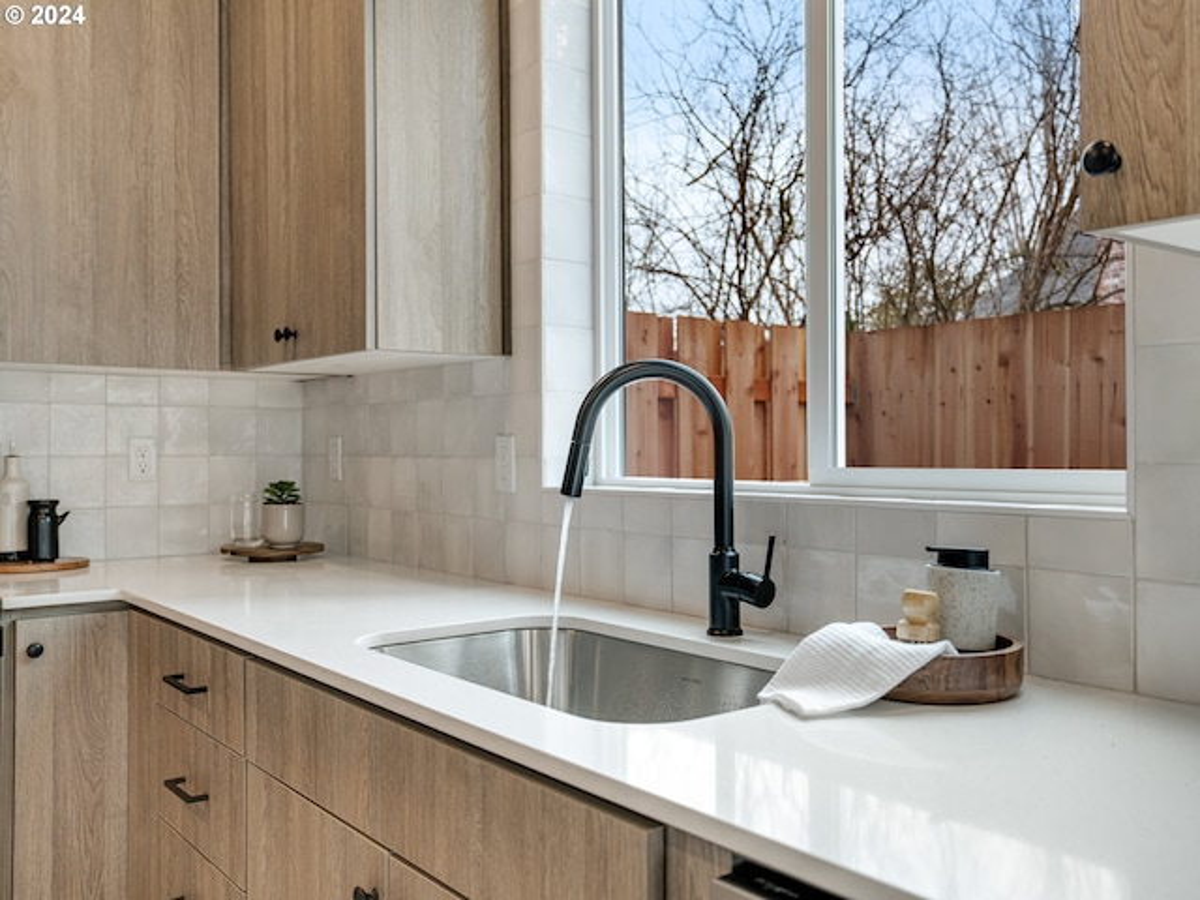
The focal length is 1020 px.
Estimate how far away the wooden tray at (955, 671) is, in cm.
113.7
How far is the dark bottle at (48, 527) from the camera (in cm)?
246.9
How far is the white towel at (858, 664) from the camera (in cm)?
114.6
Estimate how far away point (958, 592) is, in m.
1.211
